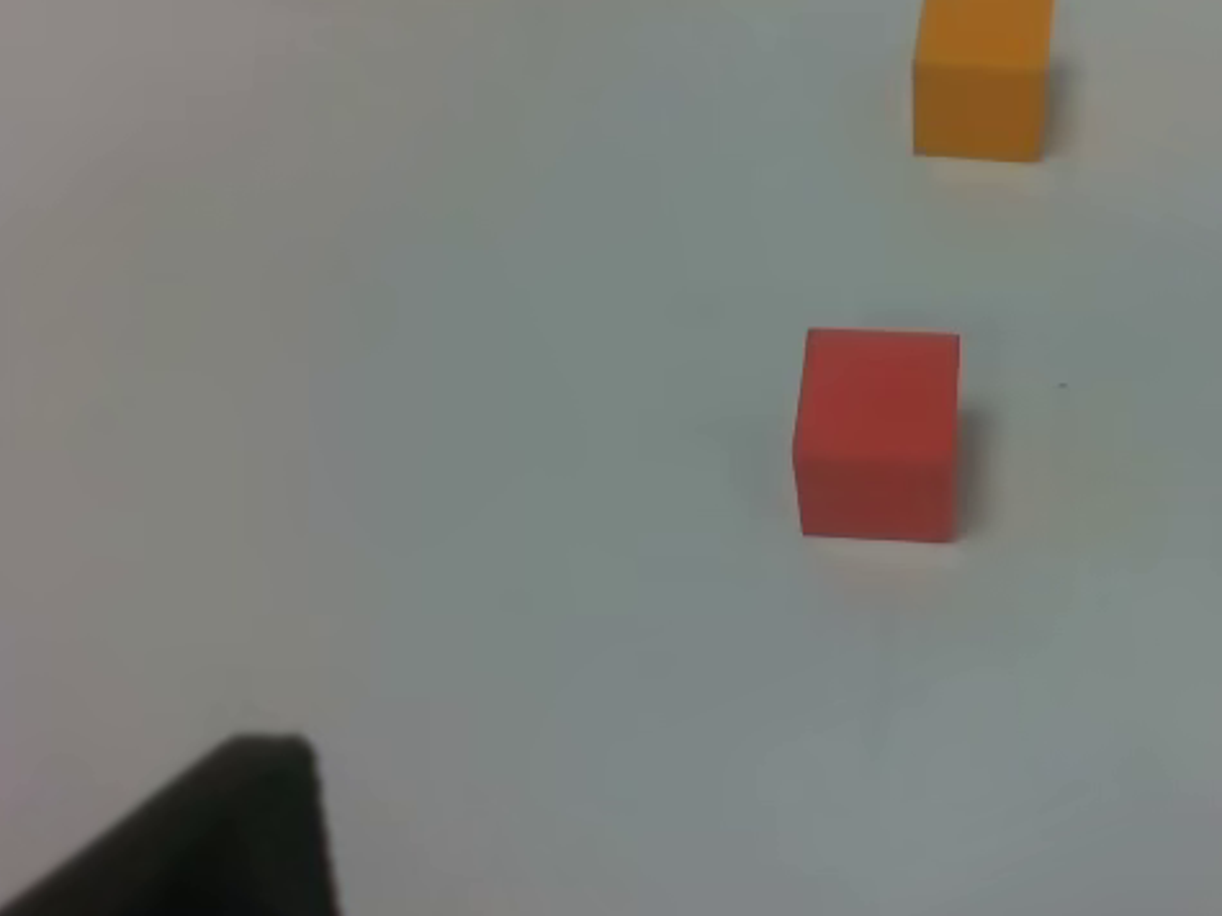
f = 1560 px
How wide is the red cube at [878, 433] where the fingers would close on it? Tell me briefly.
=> The red cube at [878, 433] is roughly 40 millimeters across.
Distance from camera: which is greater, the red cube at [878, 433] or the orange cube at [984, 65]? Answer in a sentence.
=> Between the red cube at [878, 433] and the orange cube at [984, 65], the more distant from the lens is the orange cube.
